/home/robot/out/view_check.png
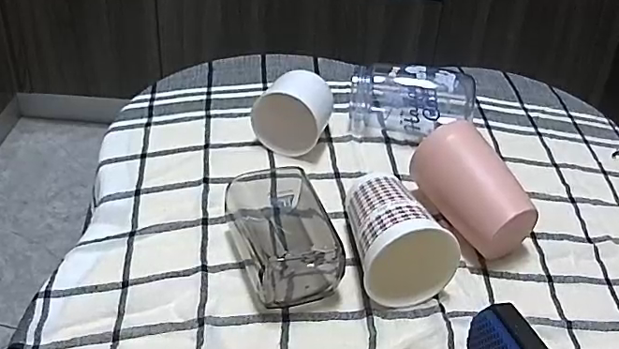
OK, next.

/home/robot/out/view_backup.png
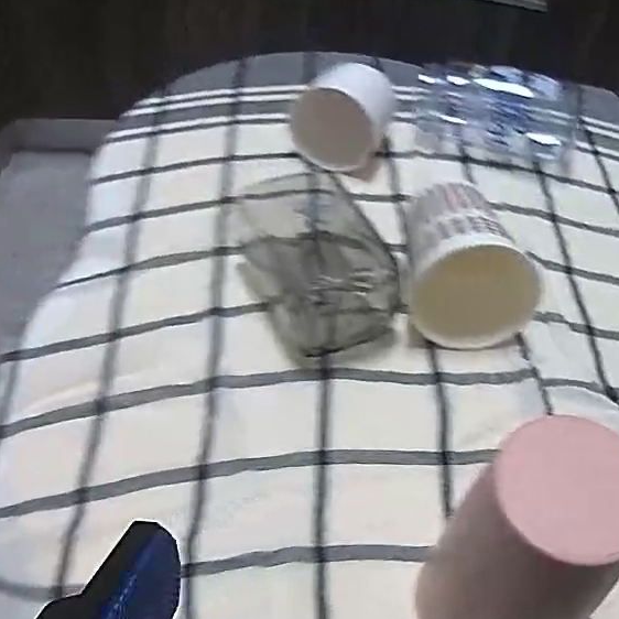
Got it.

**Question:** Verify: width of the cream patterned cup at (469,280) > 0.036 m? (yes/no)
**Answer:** Yes.

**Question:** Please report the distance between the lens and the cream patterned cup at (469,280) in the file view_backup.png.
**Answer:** Along the camera's viewing axis, the cream patterned cup at (469,280) in the file view_backup.png is 0.361 m out.

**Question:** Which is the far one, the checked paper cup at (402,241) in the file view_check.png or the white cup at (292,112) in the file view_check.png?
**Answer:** Between the checked paper cup at (402,241) in the file view_check.png and the white cup at (292,112) in the file view_check.png, the more distant from the lens is the white cup.

